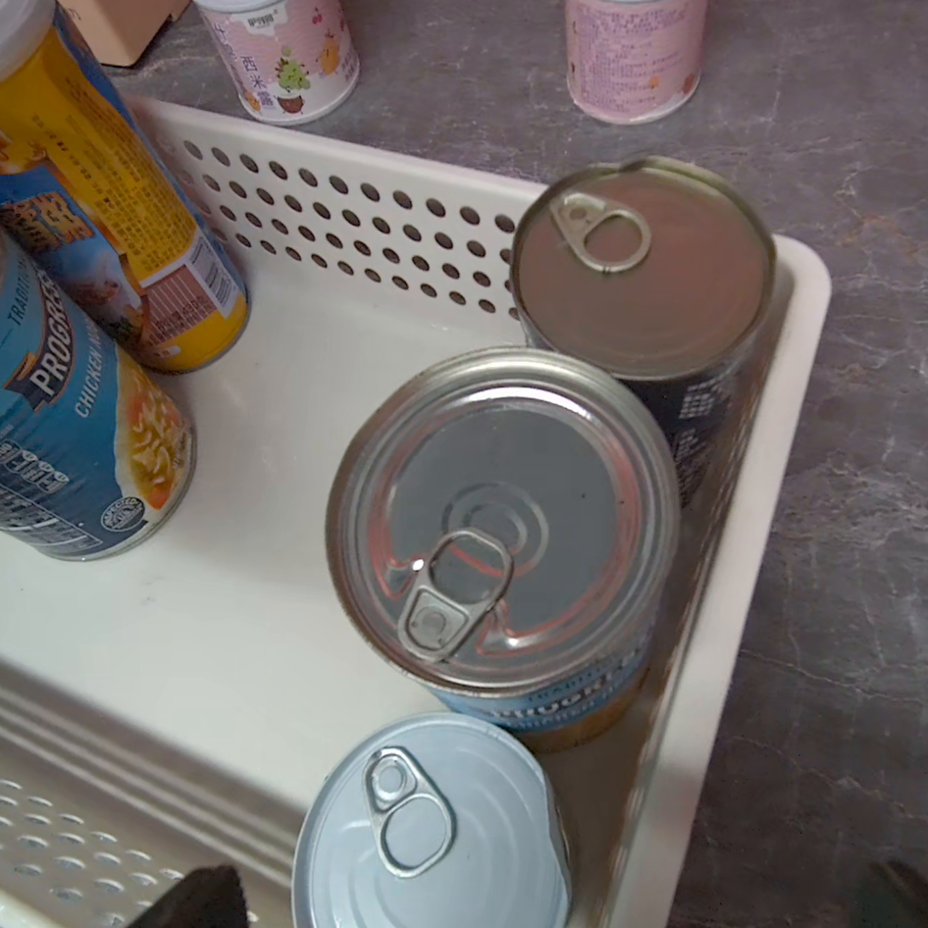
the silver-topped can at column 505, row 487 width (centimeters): 9
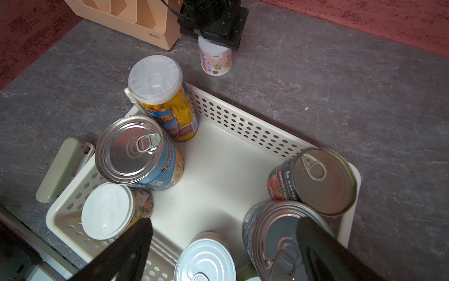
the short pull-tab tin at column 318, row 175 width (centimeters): 2
